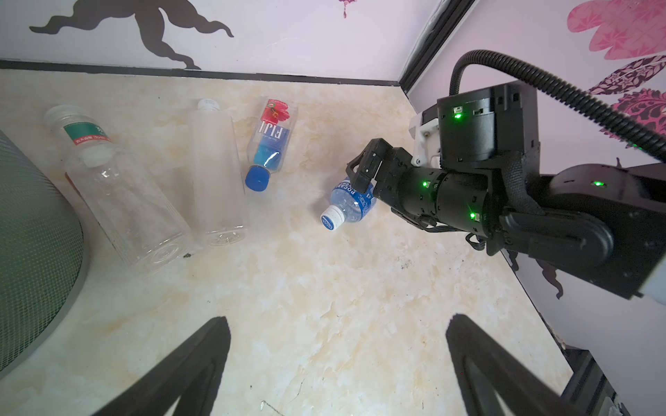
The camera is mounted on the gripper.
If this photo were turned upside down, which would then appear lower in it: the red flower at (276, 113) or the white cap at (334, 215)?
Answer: the red flower
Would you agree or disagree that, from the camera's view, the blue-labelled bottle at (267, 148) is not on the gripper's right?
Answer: agree
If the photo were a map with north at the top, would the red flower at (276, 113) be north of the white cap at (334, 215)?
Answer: yes
